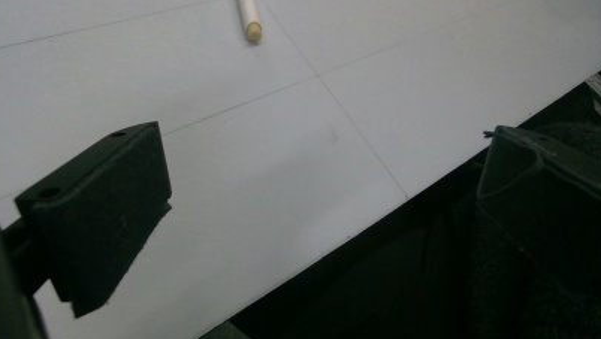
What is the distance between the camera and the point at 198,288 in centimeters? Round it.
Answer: around 16 centimeters
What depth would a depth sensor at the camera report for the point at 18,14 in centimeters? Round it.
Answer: around 20 centimeters
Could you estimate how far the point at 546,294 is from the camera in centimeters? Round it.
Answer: around 20 centimeters
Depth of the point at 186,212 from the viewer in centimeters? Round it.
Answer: around 17 centimeters
